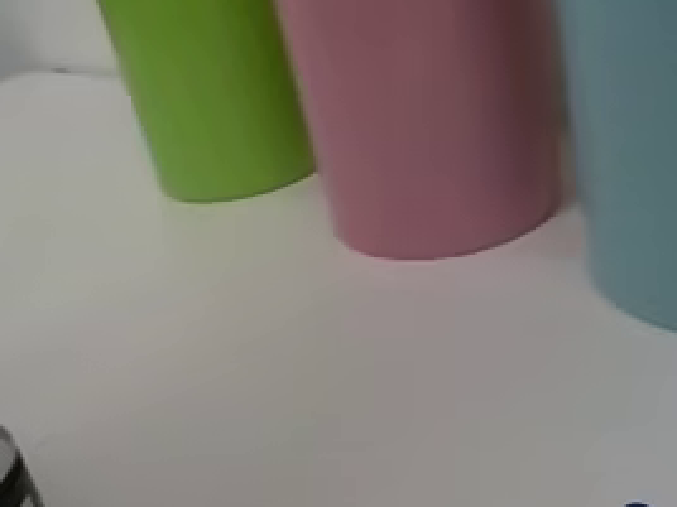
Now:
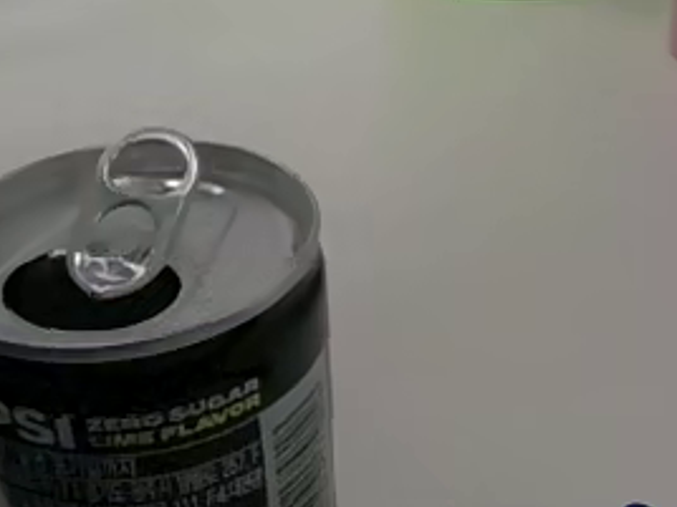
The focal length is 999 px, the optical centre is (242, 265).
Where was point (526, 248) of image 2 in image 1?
[220, 394]
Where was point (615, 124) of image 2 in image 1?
[285, 294]
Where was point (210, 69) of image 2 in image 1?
[37, 302]
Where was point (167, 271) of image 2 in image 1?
out of view
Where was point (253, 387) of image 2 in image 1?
out of view
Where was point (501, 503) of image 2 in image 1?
out of view
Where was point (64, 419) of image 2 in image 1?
out of view
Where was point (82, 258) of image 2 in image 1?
out of view
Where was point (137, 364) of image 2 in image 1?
out of view
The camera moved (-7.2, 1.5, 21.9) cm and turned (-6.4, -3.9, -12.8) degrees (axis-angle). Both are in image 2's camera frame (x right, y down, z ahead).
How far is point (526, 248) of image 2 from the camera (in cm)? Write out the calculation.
Same point in image 1: (220, 394)
Lens distortion: small
Without the rotation = (220, 394) rotated by (6.4, 3.9, 12.8) degrees = (272, 282)
Shift in x = 272 − 526 = -254 px
Pixels from centre = 272 − 242 = 30 px
Depth = (focal length × move right − pixels from centre × move ahead) / shift = (999 × (-7.2) − 30 × 21.9) / (-254) = (-7192.8 − 657) / (-254) = -7849.8 / (-254) = 30.9 cm
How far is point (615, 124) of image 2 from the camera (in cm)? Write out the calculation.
Same point in image 1: (285, 294)
Lens distortion: small
Without the rotation = (285, 294) rotated by (6.4, 3.9, 12.8) degrees = (358, 199)
Shift in x = 358 − 615 = -257 px
Pixels from centre = 358 − 242 = 116 px
Depth = (focal length × move right − pixels from centre × move ahead) / shift = (999 × (-7.2) − 116 × 21.9) / (-257) = (-7192.8 − 2540.4) / (-257) = -9733.2 / (-257) = 37.9 cm
